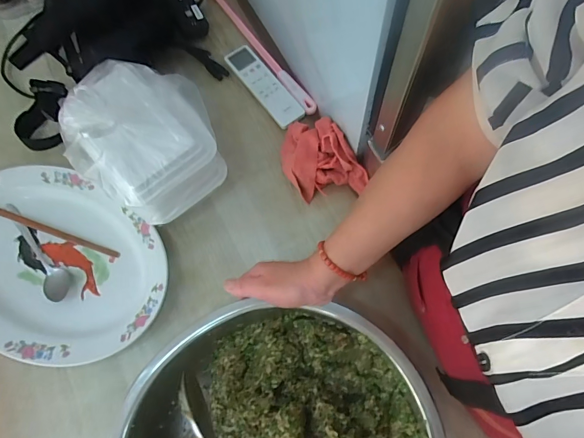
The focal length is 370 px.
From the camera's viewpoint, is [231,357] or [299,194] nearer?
[231,357]

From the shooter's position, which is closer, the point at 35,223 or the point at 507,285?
the point at 507,285

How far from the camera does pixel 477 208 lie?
0.777 feet

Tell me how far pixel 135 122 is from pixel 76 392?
37.3 cm

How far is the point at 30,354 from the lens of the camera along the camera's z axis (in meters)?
0.518

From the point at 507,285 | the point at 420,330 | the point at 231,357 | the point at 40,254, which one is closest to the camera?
the point at 507,285

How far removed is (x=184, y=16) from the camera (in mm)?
680

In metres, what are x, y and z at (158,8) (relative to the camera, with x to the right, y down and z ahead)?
(-0.227, -0.363, 0.661)

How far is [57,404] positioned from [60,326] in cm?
10.4

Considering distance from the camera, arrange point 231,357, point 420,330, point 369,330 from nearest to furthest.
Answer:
point 369,330, point 231,357, point 420,330

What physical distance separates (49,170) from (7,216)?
9.1cm

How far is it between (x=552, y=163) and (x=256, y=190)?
1.477ft

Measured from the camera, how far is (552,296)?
203mm

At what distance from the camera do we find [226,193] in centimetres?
59.5

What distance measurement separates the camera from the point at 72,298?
21.97 inches

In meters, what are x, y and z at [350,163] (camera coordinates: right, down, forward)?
(0.090, -0.085, 0.568)

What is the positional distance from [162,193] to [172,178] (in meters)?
0.024

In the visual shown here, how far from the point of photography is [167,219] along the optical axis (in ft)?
1.778

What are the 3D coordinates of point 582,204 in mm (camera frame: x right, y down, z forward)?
(152, -8, 184)

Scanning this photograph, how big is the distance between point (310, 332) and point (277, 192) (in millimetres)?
239

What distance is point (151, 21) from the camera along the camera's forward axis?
2.154 feet

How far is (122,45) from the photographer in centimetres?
63.0

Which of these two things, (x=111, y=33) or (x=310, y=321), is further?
(x=111, y=33)
